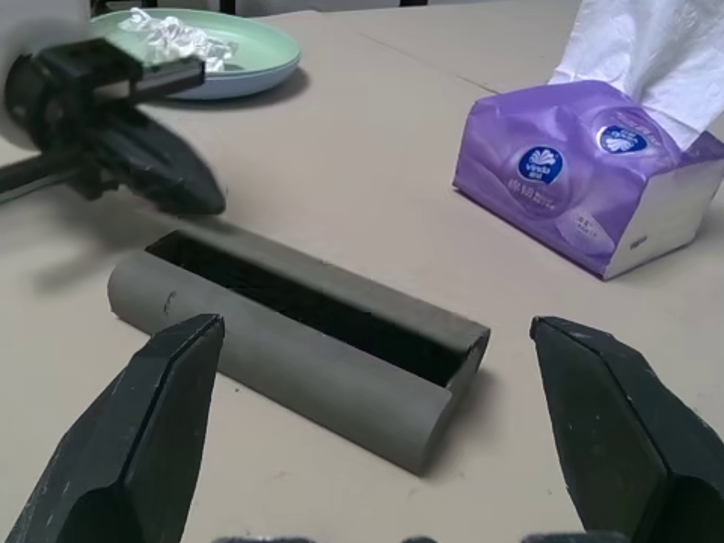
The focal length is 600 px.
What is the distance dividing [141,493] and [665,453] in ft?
0.234

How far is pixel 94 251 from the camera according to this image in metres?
0.294

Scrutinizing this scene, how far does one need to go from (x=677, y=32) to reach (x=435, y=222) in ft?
0.526

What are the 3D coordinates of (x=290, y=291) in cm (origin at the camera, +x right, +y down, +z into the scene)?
(-3.1, 0.9, 25.3)

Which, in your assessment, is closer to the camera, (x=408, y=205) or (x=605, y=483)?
(x=605, y=483)

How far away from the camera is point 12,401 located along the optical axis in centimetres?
20.8

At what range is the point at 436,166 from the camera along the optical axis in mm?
432

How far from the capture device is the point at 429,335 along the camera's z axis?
0.232 meters

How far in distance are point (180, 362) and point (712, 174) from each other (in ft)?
1.147

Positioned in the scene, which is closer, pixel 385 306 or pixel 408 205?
pixel 385 306

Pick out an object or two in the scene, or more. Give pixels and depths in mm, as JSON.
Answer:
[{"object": "case", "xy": [309, 335], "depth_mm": 225}]

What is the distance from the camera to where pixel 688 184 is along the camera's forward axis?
33.8 cm

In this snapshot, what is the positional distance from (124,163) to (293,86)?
30.0 cm

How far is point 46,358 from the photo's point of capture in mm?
229

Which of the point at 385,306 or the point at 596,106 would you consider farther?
the point at 596,106

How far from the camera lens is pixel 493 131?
0.362m

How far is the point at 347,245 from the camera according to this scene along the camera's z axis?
0.331 m

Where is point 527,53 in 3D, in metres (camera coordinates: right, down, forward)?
(0.199, -0.264, 0.740)
